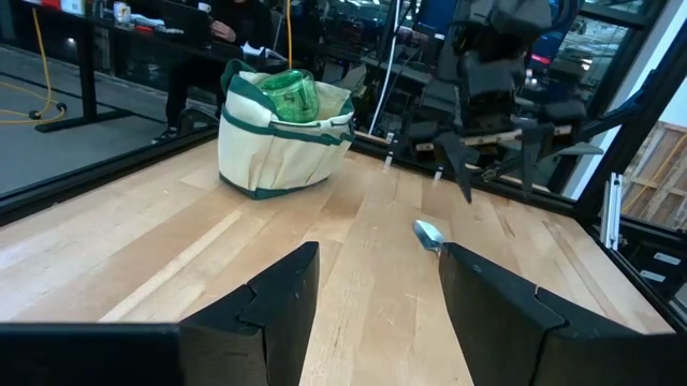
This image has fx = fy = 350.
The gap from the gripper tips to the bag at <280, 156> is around 35.8 cm.
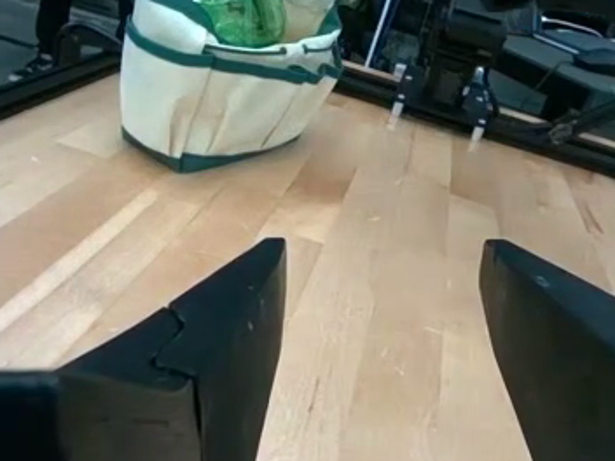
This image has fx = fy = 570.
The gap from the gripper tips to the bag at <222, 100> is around 35.8 cm.
